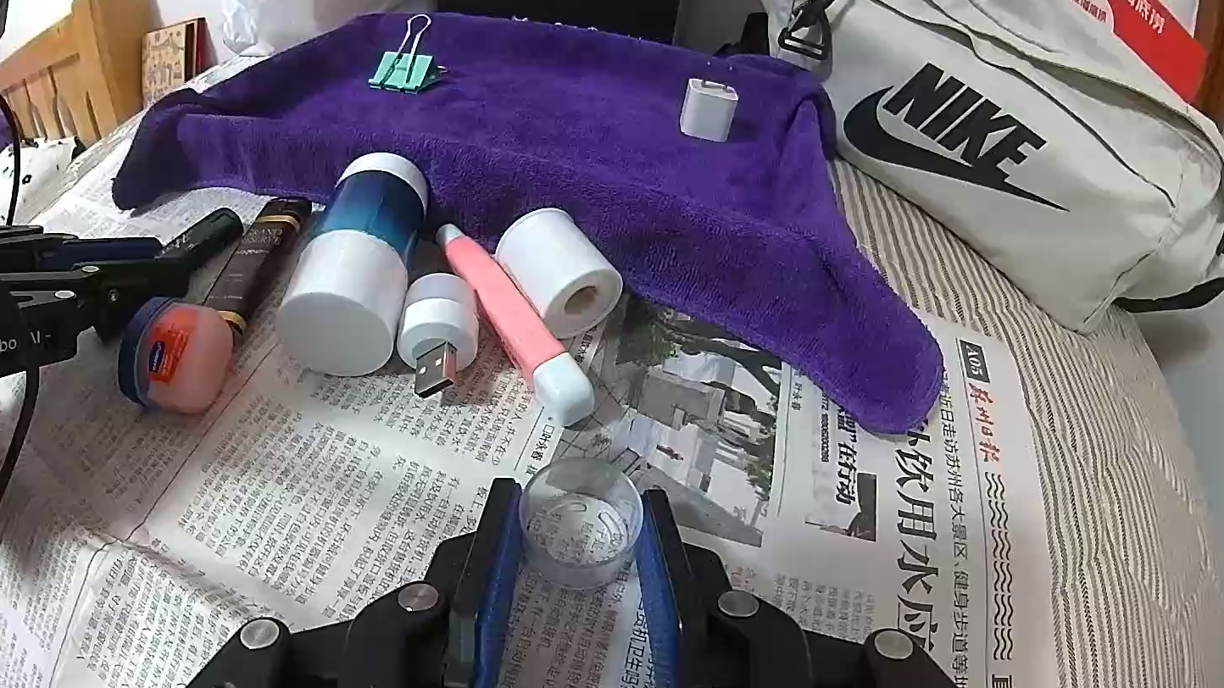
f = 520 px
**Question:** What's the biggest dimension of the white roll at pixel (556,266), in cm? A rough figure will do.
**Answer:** 4 centimetres

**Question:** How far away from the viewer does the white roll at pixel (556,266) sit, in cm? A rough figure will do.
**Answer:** 15 centimetres

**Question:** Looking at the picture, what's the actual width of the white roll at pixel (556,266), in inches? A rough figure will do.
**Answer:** 1 inch

